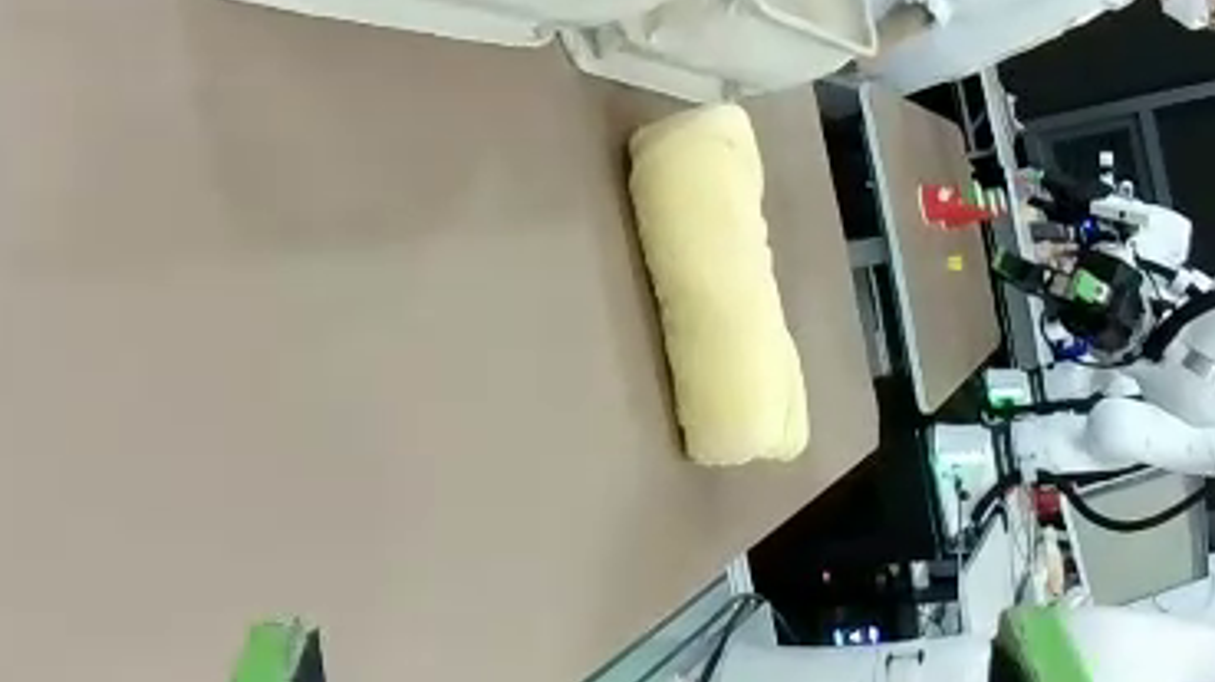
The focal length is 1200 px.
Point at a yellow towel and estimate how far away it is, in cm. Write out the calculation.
Position in the image: (719, 278)
Edges: (682, 110), (750, 463)
Size in the image = √((750 - 682)² + (463 - 110)²) = 359 px
True size ≈ 20.9 cm
Distance = focal length × true size / size in the image = 1200 × 20.9 / 359 = 69.9 cm
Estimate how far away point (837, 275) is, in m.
1.140
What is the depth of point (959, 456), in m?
2.125
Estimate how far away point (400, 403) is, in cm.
47.0
